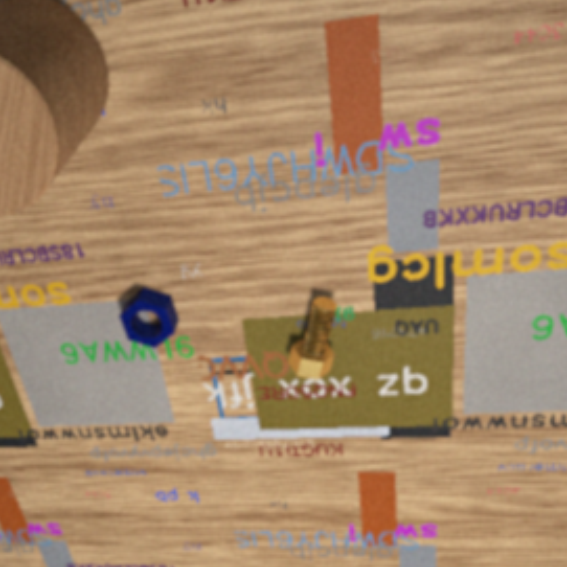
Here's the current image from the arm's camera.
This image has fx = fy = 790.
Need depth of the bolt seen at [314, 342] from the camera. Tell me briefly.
Looks like 40 centimetres.

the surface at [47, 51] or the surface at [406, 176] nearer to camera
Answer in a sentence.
The surface at [47, 51] is in front.

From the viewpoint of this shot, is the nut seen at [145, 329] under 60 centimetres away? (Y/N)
Y.

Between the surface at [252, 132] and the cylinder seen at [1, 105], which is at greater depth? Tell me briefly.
The surface at [252, 132], I'd say.

